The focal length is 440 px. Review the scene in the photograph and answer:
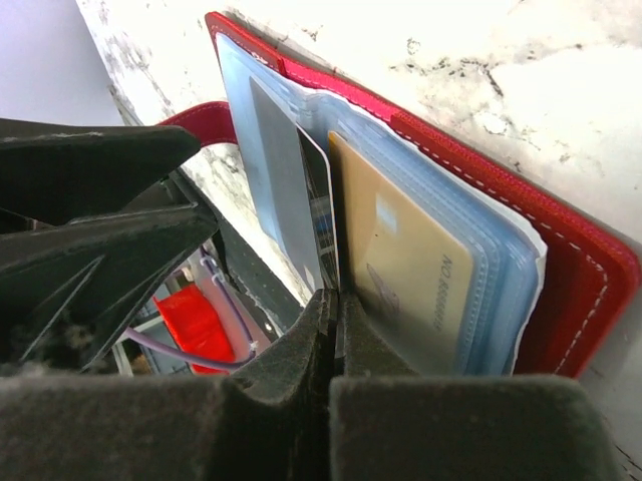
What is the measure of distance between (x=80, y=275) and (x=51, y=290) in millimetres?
11

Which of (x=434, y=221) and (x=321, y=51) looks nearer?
(x=434, y=221)

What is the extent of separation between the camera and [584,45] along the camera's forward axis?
56 mm

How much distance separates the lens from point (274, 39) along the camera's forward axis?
0.135 m

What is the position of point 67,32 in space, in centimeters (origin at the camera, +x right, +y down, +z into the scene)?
(-32.0, -26.4, 57.5)

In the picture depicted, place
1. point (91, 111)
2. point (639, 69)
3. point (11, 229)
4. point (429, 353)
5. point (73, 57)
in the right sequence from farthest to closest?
point (91, 111)
point (73, 57)
point (11, 229)
point (429, 353)
point (639, 69)

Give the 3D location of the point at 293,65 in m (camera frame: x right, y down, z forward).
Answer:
(-0.007, -0.049, 0.123)

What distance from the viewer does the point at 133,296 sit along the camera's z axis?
6.71 inches

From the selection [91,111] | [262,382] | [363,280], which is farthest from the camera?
[91,111]

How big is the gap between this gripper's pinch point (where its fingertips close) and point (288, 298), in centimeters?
13.1

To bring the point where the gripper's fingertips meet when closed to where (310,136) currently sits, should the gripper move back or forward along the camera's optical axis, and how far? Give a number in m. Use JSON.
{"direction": "back", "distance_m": 0.028}

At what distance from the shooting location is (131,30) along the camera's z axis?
1.060ft

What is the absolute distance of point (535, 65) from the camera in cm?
6.4

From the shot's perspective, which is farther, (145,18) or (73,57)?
(73,57)

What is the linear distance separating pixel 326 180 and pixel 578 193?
6.9cm

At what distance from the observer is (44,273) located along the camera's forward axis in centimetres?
14.6

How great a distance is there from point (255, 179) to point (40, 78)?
551 millimetres

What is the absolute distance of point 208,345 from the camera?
0.789 metres

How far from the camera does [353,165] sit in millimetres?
108

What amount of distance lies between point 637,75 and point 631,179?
1.4 centimetres

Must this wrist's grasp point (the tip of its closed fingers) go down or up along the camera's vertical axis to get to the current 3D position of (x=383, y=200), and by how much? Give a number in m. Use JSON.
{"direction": "up", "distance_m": 0.029}

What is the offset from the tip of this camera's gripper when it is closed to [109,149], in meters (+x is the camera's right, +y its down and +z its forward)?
(-0.087, -0.054, 0.022)

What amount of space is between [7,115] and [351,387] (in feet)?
2.327

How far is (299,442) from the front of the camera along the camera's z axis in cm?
5.3

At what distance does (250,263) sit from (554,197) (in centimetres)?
27.7

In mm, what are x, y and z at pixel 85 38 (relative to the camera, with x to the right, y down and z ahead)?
(-304, -263, 588)

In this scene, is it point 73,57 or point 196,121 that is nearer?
point 196,121
